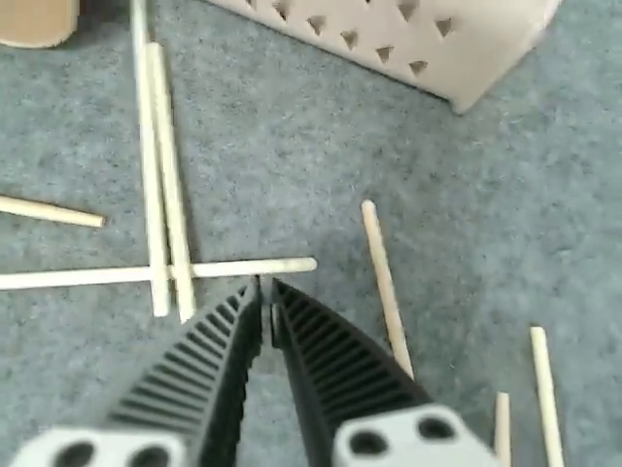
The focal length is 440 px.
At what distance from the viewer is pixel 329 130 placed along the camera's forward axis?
206mm

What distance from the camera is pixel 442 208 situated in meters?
0.20

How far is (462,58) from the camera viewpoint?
17.8cm

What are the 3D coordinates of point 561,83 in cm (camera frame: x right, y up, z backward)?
(13.0, 7.8, -22.7)

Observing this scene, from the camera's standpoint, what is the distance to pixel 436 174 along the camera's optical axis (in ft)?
0.68

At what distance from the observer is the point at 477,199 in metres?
0.21

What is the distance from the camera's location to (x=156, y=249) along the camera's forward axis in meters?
0.18

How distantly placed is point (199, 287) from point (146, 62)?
4.18 inches

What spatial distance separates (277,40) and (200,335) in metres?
0.16

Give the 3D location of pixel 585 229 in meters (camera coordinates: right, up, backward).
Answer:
(0.131, 0.003, -0.209)

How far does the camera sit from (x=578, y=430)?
185 millimetres

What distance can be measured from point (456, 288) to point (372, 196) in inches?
2.17

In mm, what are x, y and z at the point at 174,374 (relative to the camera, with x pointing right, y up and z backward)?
(-28, -29, -92)

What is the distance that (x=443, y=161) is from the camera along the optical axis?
0.683ft

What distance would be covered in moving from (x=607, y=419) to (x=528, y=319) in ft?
0.17

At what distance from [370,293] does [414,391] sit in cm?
10.3

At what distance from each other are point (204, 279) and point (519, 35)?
0.492 ft

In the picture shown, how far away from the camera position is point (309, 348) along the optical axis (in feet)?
0.34
